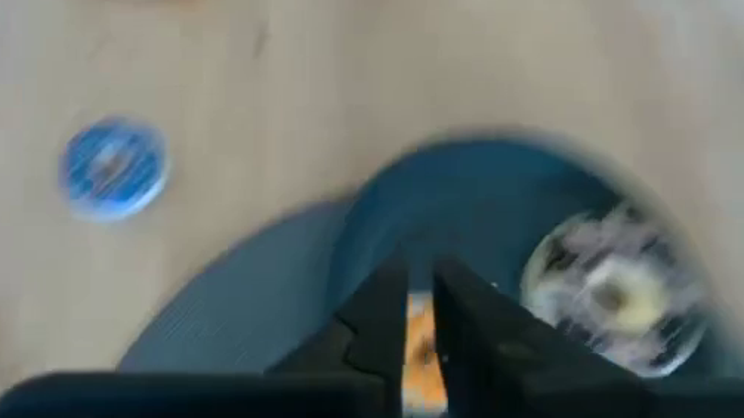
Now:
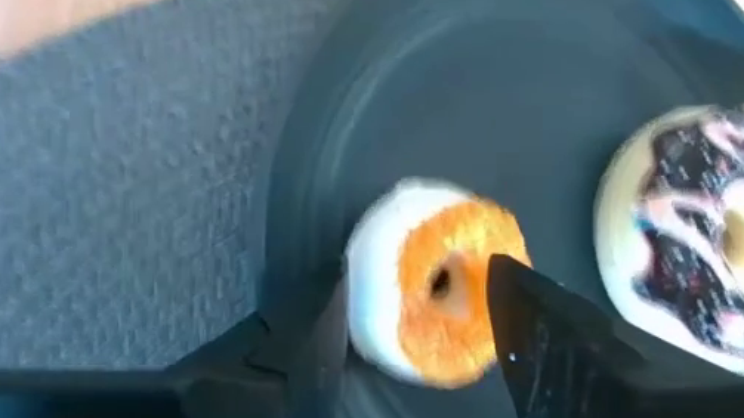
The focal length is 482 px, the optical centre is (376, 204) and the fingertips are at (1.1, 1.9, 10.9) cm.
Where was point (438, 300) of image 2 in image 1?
[425, 363]
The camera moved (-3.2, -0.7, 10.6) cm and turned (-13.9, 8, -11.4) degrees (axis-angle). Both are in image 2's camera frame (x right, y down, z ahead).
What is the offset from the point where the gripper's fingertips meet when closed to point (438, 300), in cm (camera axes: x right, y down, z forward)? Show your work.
Same point in image 1: (425, 363)
Lens distortion: small
Corrected for the turn = (425, 363) rotated by (13.9, -8, 11.4) degrees = (337, 241)
Shift in x = 337 - 438 = -101 px
Pixels from centre = 337 - 376 = -39 px
Depth = (focal length · move right - pixels from centre · move ahead) / shift = (482 · (-3.2) - (-39) · 10.6) / (-101) = (-1542.4 - (-413.4)) / (-101) = -1129 / (-101) = 11.2 cm
Right of the camera = (x - centre x) · depth / focal length = (438 - 376) · 11.2 / 482 = 1.4 cm
Down from the camera = (y - centre y) · depth / focal length = (300 - 204) · 11.2 / 482 = 2.2 cm
Offset = (right, down, depth) - fingertips = (1.4, 2.2, 11.2) - (1.1, 1.9, 10.9) = (0.3, 0.3, 0.3) cm
Between the fingers? yes
